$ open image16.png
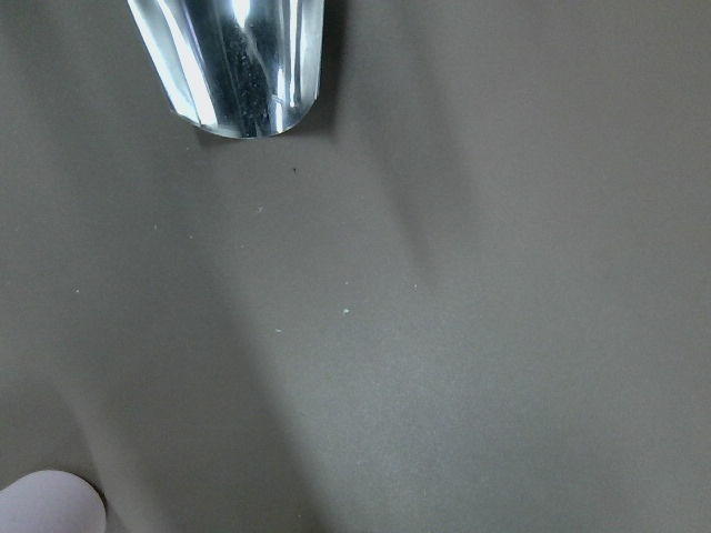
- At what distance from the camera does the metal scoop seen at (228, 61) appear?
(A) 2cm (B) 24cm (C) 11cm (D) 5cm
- B
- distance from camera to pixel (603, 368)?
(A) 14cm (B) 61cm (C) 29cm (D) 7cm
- C
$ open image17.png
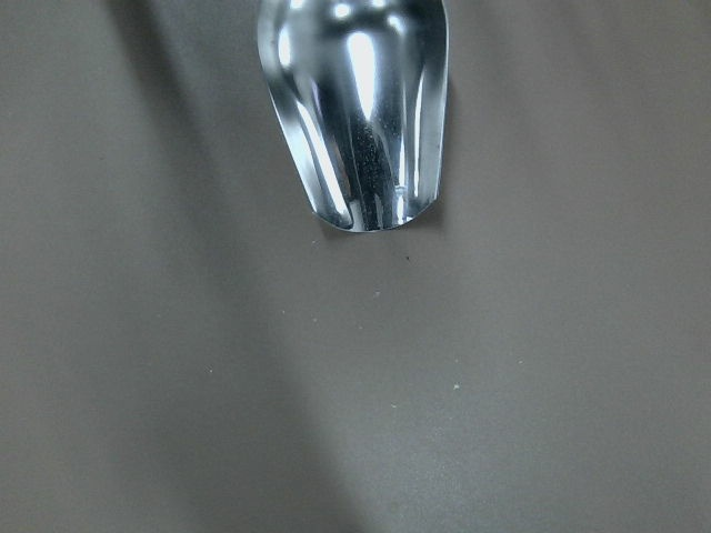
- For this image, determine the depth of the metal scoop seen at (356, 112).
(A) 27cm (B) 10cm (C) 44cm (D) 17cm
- A
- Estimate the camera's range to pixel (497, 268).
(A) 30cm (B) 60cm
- A
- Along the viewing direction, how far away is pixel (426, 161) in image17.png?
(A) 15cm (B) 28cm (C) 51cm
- B
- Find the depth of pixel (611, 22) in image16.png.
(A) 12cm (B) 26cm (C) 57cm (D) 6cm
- B
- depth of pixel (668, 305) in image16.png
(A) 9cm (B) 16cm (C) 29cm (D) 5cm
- C
